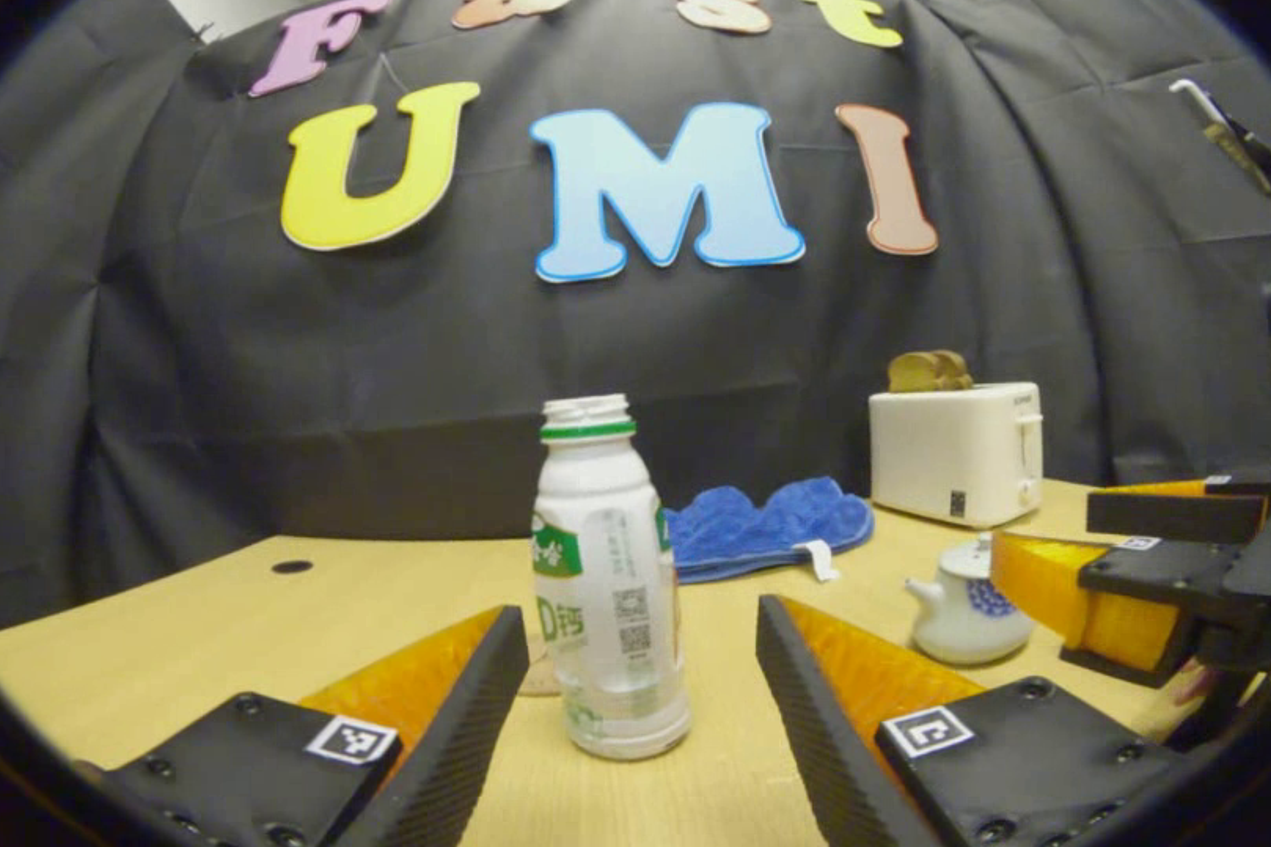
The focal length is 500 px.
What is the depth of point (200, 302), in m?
0.607
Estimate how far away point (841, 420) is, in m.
0.690
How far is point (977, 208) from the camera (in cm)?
74.2
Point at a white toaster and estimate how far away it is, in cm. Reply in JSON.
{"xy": [952, 434], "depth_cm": 49.7}
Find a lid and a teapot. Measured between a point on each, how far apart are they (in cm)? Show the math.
Lid: pixel (575, 415), depth ≈ 20.4 cm
Teapot: pixel (974, 627), depth ≈ 21.2 cm
Difference across the image ≈ 27.1 cm
Depth difference = 21.2 - 20.4 = 0.8 cm
Distance = √(difference across the image² + depth difference²) = √(27.1² + 0.8²) = 27.1 cm
